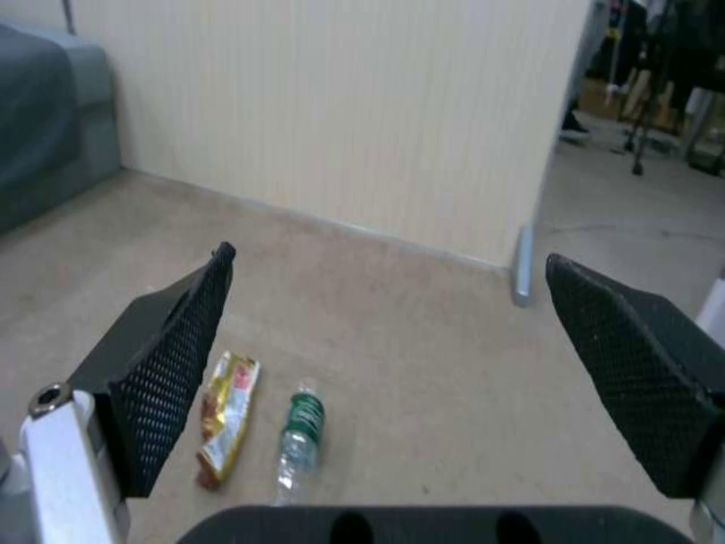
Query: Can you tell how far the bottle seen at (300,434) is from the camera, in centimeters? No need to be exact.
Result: 52 centimeters
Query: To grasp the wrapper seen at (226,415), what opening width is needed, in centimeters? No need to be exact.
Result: 7 centimeters
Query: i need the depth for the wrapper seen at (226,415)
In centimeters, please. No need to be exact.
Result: 58 centimeters
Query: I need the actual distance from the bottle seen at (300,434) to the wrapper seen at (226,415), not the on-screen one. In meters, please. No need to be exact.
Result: 0.14 meters
